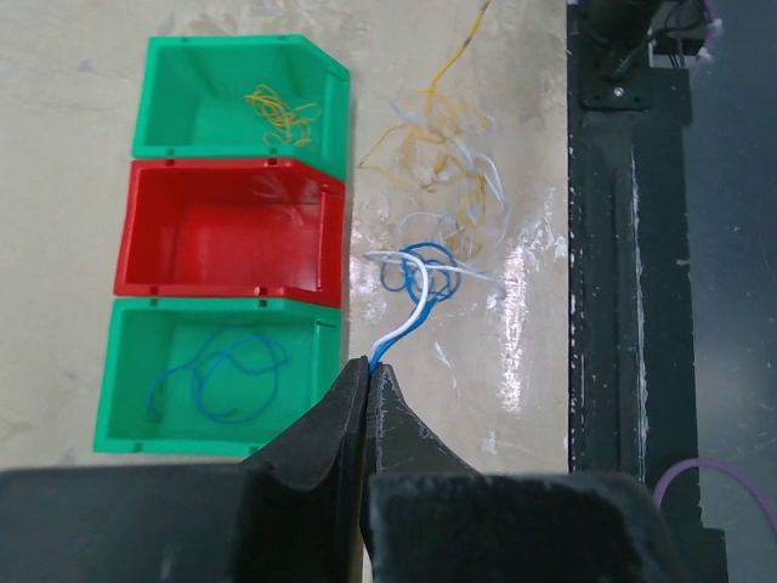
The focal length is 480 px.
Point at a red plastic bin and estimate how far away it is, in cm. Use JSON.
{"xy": [244, 227], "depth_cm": 46.9}
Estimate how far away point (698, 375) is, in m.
0.43
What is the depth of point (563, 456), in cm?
42.1
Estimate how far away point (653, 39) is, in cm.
49.5
